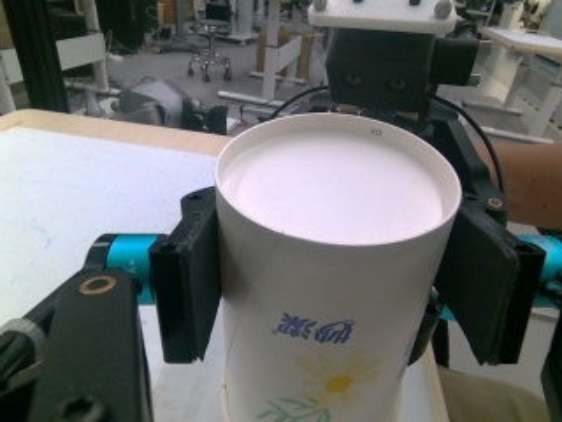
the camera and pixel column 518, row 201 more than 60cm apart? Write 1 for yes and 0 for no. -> 0
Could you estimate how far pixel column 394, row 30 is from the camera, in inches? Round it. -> 6in
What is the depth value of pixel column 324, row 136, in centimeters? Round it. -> 11cm
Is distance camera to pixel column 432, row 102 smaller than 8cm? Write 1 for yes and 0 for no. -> 0
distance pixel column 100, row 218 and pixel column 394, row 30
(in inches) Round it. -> 12in
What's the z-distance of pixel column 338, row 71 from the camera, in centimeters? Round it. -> 16cm
